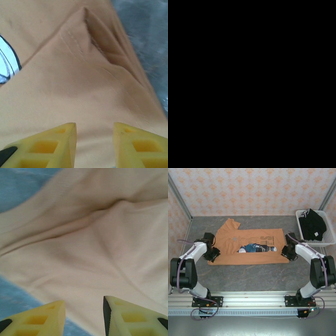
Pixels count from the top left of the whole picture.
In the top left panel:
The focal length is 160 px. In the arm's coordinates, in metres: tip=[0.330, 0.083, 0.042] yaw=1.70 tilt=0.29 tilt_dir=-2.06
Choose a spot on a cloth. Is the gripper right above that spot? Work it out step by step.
Cloth: pixel (65, 76)
Spot straight below the gripper: (103, 107)
Offset right in the image ≈ -0.029 m
Offset up in the image ≈ 0.022 m
Image right, in the arm's axes = (cos(yaw), sin(yaw)) = (cos(1.70), sin(1.70)) = (-0.129, 0.992)
Image up, in the arm's axes = (-sin(yaw), cos(yaw)) = (-0.992, -0.129)
Move = offset right × image right + offset up × image up = -0.029 × (-0.129, 0.992) + 0.022 × (-0.992, -0.129) = (-0.018, -0.032) m
Target = tip + move = (0.330, 0.083) + (-0.018, -0.032) = (0.312, 0.051) m
Length of the move = √((-0.018)² + (-0.032)²) = 0.037 m
Lined up (within 0.02 m)? 0.037 ≥ 0.02, so no
